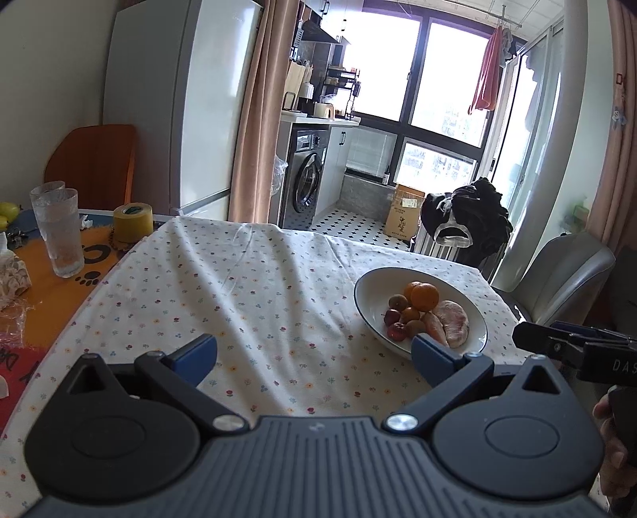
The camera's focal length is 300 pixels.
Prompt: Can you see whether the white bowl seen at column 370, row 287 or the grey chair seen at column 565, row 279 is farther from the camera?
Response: grey chair

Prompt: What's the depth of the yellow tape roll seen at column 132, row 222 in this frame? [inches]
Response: 17.7

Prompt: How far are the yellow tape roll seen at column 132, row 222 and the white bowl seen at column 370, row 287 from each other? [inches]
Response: 16.5

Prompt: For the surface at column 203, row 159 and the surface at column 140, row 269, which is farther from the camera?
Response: surface at column 203, row 159

